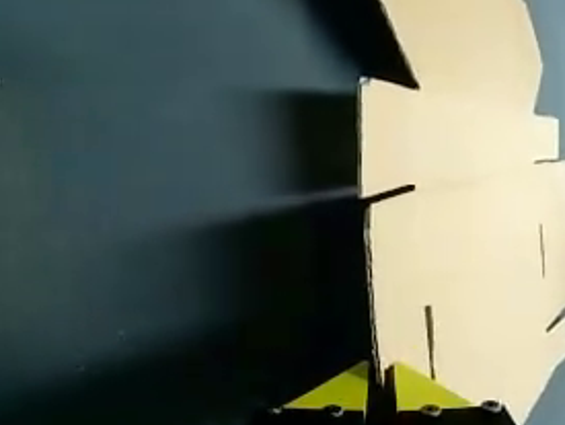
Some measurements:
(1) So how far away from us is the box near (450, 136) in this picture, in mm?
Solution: 156 millimeters
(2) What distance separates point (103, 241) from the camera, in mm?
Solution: 102 millimeters
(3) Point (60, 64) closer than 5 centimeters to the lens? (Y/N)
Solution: N
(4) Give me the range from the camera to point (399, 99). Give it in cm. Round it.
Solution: 14 centimeters
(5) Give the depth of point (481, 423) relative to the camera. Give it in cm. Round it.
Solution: 7 centimeters
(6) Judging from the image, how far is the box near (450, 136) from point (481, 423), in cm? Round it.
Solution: 11 centimeters
